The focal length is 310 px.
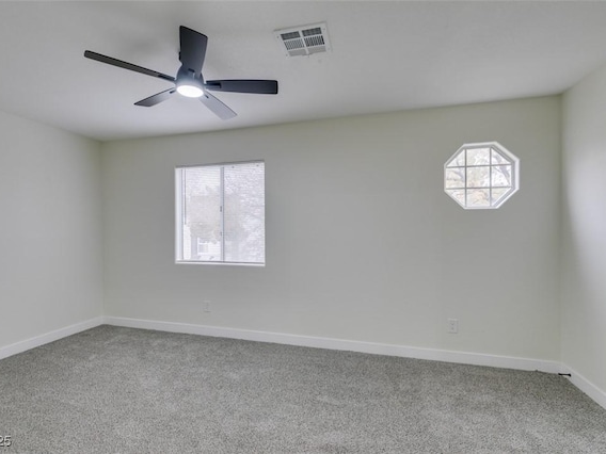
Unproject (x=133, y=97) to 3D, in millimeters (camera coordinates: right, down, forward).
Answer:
(-1515, -1158, 2755)

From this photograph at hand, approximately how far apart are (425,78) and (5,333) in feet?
15.0

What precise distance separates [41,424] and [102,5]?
8.51 ft

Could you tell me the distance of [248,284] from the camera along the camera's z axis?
3667mm

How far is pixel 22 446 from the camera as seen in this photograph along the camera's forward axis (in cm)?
181

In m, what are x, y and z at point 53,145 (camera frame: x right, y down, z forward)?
(-2.90, -0.95, 3.55)

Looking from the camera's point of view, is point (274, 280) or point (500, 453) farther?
point (274, 280)

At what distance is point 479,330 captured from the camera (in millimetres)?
3038

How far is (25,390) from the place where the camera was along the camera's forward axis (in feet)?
7.94

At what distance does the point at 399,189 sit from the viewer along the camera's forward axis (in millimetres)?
3216

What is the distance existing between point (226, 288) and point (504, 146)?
10.6ft

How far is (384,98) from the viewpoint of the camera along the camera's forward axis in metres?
2.87

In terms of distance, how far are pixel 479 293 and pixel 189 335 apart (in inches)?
126

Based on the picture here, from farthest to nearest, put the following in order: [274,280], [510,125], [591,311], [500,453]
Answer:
[274,280] > [510,125] > [591,311] > [500,453]

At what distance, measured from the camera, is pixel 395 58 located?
2.18 m

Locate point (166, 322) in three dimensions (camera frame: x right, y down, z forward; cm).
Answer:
(-173, 121, 393)

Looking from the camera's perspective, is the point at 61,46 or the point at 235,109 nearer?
the point at 61,46

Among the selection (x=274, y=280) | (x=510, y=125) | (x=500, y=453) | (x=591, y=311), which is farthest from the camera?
(x=274, y=280)

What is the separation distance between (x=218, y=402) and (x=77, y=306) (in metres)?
2.70

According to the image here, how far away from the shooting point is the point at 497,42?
2.01 metres

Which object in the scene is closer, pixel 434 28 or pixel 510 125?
pixel 434 28

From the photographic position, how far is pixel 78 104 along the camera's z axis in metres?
2.90

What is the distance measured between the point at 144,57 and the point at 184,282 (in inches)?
103
